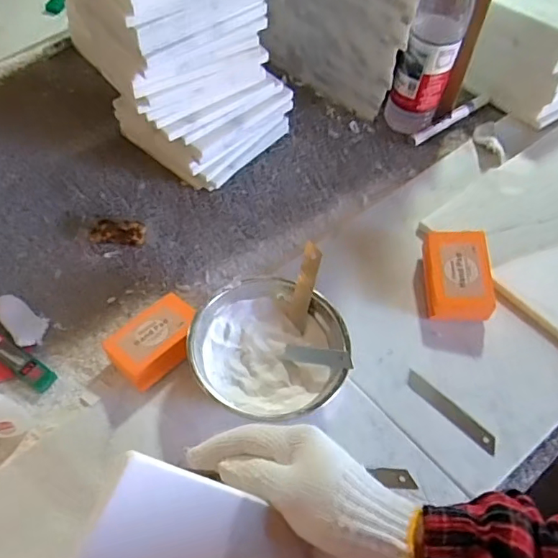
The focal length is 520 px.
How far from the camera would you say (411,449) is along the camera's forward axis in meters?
0.486

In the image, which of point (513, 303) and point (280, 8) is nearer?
point (513, 303)

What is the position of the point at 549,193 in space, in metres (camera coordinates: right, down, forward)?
(0.319, -0.098, 0.679)

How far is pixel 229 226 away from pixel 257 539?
408mm

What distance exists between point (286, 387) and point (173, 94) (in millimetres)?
343

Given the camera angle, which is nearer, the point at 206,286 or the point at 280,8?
the point at 206,286

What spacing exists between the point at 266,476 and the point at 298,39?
65.7 cm

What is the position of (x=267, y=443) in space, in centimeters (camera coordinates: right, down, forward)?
(-0.8, 11.0, 33.8)

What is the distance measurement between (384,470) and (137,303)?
0.310 metres

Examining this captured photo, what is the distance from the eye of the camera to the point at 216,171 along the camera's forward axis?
650 millimetres

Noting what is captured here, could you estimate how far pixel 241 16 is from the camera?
0.580 metres

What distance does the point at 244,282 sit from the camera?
0.521 metres

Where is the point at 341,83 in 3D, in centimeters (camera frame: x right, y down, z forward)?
(8.4, -27.2, 78.6)

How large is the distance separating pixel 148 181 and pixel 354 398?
382 millimetres

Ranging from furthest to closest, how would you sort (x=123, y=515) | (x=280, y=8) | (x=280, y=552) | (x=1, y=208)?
(x=280, y=8)
(x=1, y=208)
(x=280, y=552)
(x=123, y=515)

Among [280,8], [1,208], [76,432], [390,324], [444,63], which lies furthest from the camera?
[280,8]

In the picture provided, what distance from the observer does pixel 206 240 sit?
0.629 metres

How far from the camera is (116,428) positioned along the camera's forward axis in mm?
468

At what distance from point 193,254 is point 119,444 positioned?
243mm

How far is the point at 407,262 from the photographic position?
2.027 feet

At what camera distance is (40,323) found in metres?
0.530

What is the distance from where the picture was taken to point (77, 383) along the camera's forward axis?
501mm
